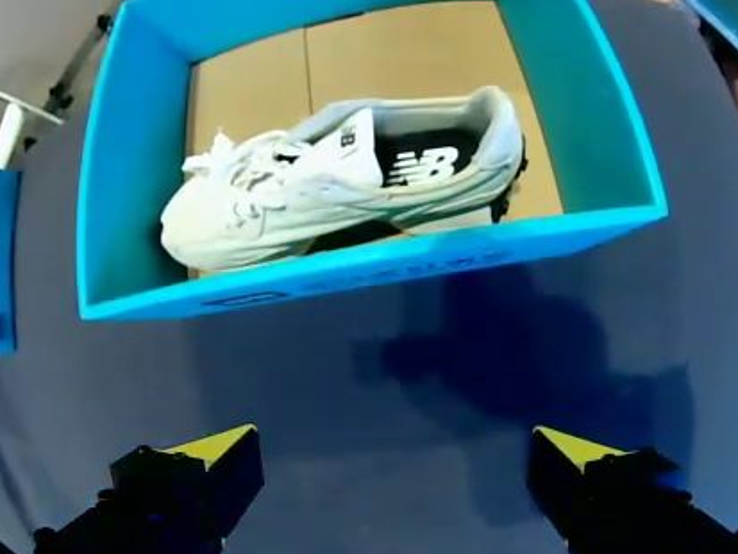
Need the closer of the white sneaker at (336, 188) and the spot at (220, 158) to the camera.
The white sneaker at (336, 188) is closest.
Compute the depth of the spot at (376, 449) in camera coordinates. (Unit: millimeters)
The spot at (376, 449) sits about 305 millimeters away.
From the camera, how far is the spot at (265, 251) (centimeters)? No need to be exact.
26 centimeters, roughly.
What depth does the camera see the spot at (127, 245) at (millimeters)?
Close to 257 millimeters.
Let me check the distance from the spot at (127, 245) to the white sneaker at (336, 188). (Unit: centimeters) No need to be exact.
It's about 18 centimeters.
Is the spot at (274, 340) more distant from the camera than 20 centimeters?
Yes.
